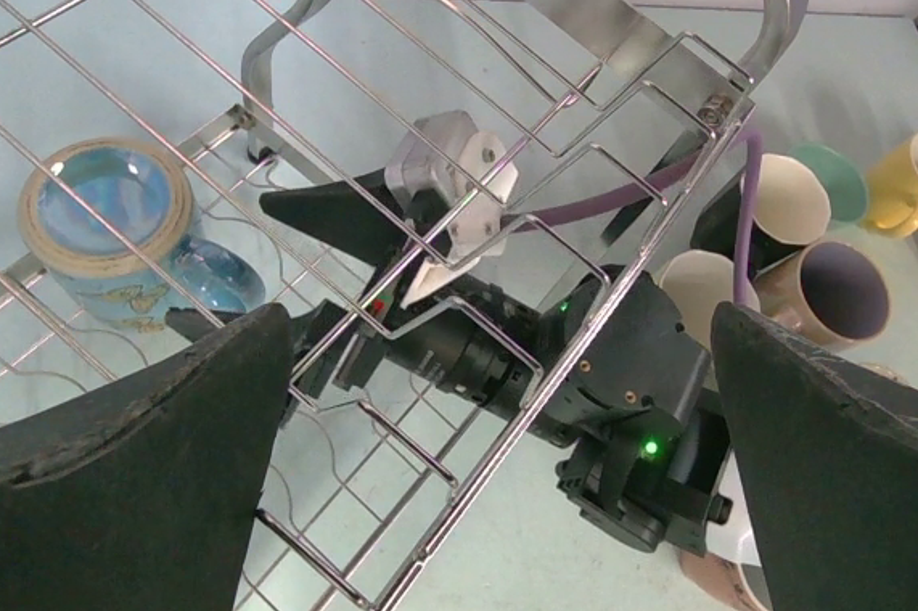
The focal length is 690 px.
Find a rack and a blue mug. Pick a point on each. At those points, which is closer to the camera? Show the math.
Rack: at (344, 533), depth ≈ 47.9 cm
Blue mug: at (122, 174), depth ≈ 37.6 cm
Comparison: 37.6 < 47.9
Closer to the camera: blue mug
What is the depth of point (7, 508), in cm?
6.0
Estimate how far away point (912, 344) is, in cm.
67.9
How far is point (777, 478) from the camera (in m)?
0.112
